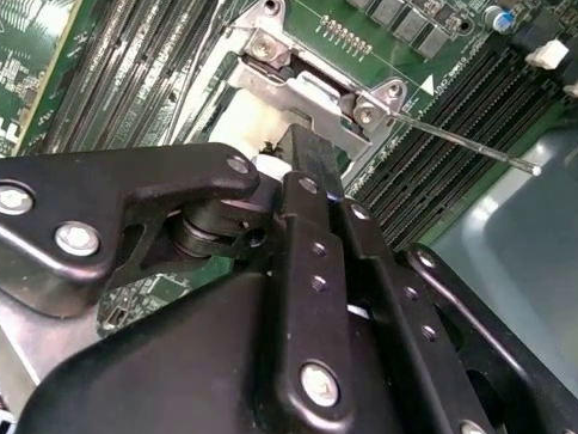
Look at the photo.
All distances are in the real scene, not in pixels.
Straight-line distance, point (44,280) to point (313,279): 4 centimetres.
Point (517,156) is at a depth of 20 centimetres.
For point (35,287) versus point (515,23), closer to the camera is point (35,287).
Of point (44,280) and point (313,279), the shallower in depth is point (44,280).
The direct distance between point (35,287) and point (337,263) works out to 5 centimetres.
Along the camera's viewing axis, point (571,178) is 18 centimetres out.
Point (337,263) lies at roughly 9 centimetres from the camera.
